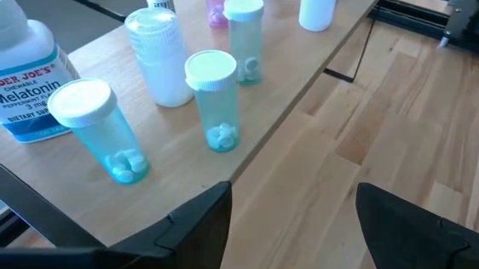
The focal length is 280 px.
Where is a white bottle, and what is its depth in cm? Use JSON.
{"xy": [317, 8], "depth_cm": 26.3}
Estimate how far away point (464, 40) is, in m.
0.519
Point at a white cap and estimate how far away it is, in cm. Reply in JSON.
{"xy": [82, 102], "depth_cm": 11.9}
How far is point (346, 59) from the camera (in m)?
0.504
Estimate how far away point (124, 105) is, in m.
0.205
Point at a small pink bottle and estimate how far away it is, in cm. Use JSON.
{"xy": [216, 13], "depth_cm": 27.0}
